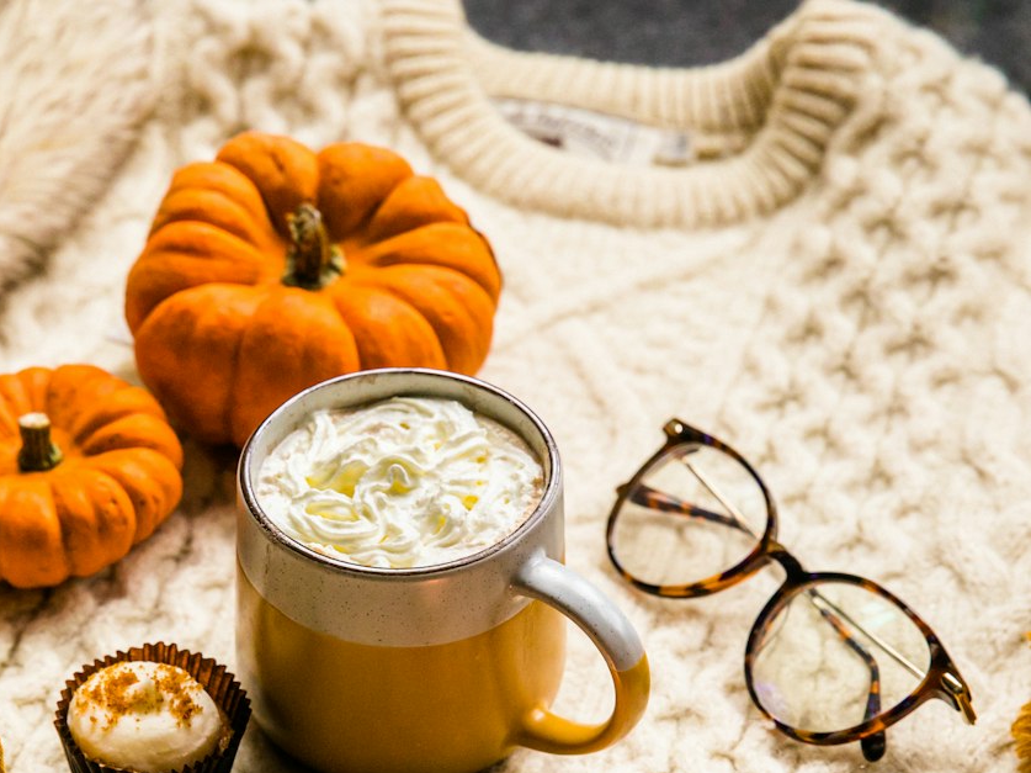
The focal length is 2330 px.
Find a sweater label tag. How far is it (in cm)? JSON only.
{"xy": [596, 132], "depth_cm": 85.0}
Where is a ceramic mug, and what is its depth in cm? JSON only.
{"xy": [418, 624], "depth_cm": 59.0}
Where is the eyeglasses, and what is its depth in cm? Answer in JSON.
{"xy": [807, 619], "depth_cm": 68.8}
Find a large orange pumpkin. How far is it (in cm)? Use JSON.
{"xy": [302, 281], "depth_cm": 72.6}
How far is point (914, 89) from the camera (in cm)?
79.6
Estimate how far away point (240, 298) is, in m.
0.712
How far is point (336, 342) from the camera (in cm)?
70.3
